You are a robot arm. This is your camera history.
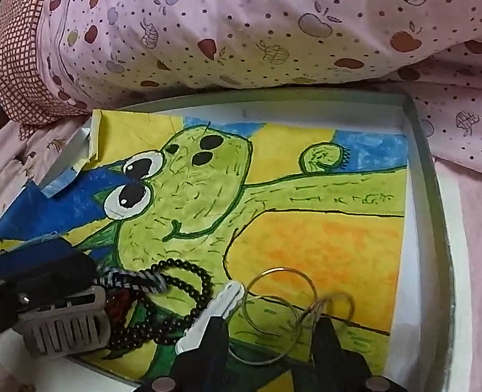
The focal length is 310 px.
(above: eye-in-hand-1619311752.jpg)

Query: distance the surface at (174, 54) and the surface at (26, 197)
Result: 201 millimetres
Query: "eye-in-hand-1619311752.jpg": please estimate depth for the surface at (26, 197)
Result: 265 millimetres
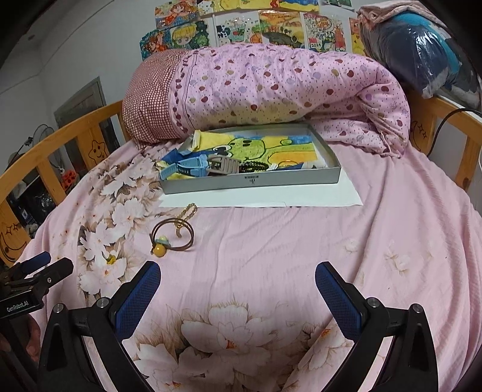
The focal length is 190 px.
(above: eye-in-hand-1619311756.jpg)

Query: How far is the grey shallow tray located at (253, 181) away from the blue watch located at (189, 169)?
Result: 130 millimetres
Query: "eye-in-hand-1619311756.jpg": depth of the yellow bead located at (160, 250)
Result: 236 millimetres
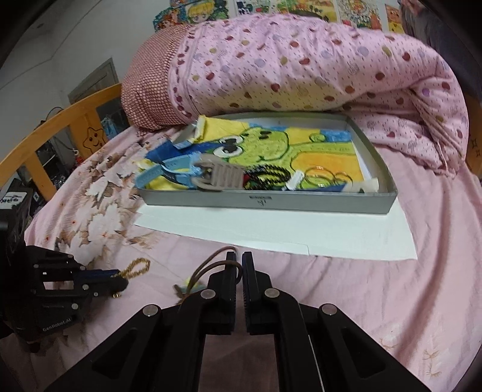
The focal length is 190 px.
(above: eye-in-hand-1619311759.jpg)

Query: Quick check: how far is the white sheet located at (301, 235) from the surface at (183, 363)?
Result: 168 millimetres
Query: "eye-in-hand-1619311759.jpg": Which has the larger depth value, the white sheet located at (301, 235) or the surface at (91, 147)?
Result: the surface at (91, 147)
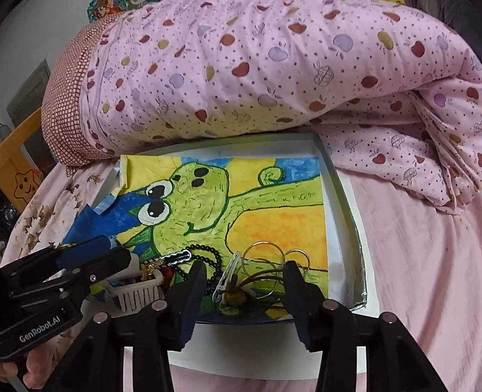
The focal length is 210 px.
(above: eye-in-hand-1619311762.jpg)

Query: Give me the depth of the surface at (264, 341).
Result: 152 millimetres
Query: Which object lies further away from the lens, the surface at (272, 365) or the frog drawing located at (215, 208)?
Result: the frog drawing located at (215, 208)
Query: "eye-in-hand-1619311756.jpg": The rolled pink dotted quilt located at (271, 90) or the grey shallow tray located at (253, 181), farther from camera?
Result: the rolled pink dotted quilt
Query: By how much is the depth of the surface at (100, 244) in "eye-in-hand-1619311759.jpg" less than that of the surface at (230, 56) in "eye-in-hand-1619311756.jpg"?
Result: 204 millimetres
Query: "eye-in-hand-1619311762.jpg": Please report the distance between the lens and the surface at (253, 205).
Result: 257 millimetres
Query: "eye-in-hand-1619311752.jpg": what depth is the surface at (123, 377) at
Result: 158 millimetres
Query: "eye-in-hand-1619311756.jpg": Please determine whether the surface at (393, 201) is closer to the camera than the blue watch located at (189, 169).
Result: yes
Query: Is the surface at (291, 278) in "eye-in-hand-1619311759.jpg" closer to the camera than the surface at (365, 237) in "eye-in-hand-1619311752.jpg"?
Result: yes
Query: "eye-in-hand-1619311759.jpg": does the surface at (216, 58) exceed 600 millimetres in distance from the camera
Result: no
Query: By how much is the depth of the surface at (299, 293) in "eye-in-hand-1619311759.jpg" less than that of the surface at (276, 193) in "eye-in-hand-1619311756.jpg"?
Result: 170 millimetres
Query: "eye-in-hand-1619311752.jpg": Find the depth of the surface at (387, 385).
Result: 66 millimetres
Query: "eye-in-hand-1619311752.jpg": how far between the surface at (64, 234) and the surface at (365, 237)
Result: 265 millimetres
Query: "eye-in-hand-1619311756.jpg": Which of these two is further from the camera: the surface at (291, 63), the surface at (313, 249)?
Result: the surface at (291, 63)
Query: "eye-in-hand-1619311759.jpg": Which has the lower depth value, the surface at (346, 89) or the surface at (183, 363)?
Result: the surface at (183, 363)
